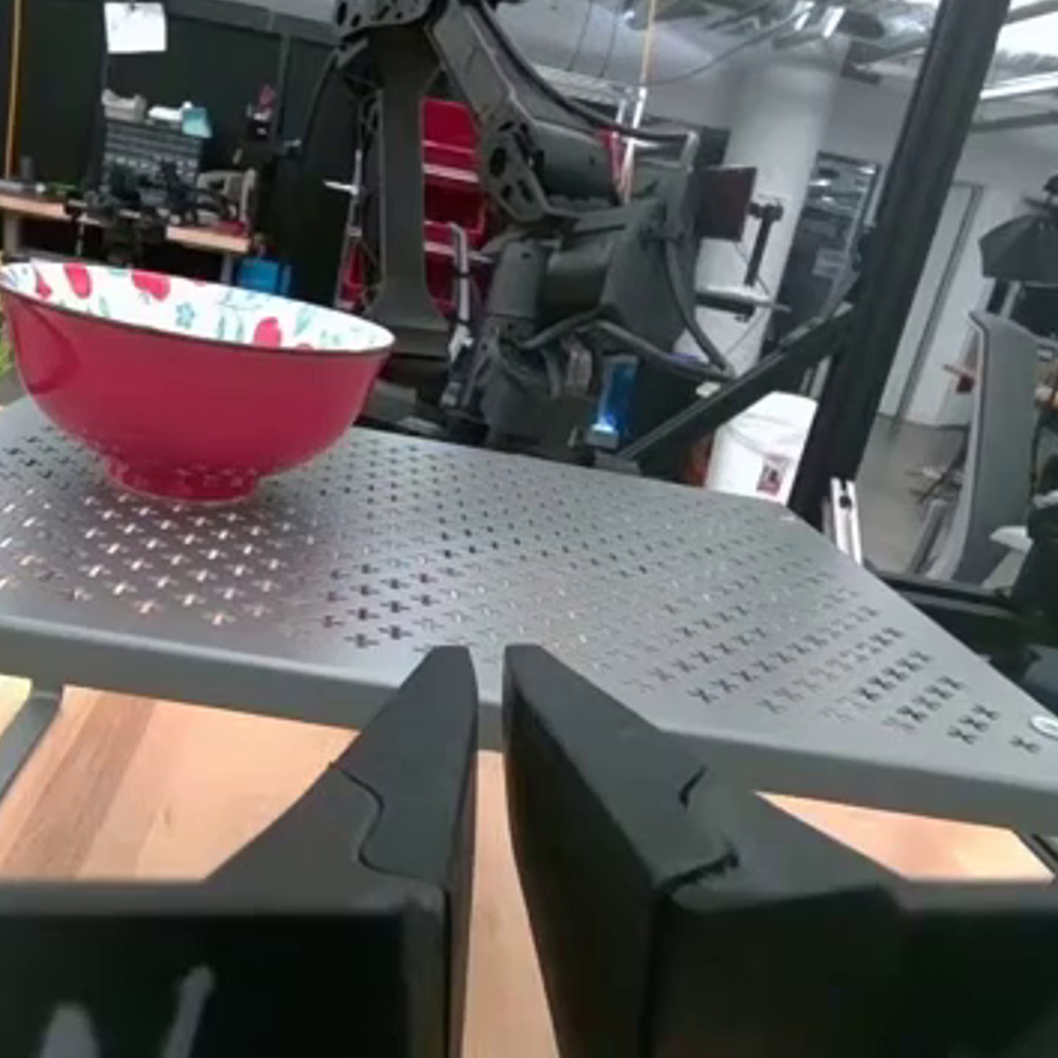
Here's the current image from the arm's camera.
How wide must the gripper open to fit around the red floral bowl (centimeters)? 9.1 centimetres
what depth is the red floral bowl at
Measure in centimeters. 24.2 centimetres
